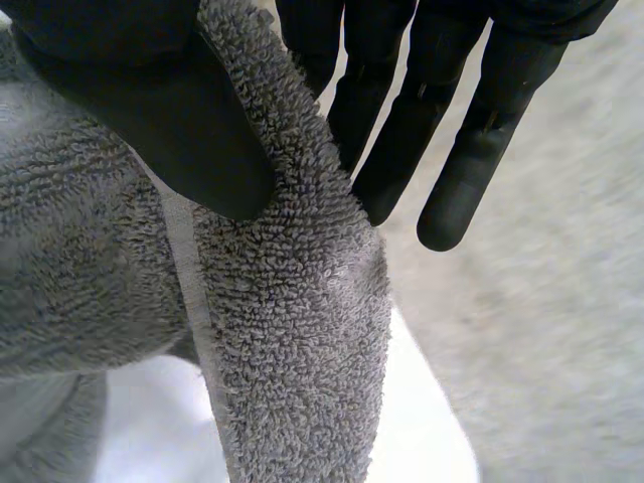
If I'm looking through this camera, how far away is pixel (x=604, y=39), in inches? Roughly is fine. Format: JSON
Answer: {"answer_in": 21}
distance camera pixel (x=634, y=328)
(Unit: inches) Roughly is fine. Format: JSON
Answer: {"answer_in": 21}
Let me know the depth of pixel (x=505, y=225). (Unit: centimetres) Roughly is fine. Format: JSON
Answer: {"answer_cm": 61}
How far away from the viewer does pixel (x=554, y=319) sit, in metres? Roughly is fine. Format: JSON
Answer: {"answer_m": 0.59}
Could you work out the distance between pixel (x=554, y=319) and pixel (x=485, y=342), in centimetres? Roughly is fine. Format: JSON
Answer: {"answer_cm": 11}
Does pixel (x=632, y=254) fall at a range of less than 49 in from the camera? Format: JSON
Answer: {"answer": true}
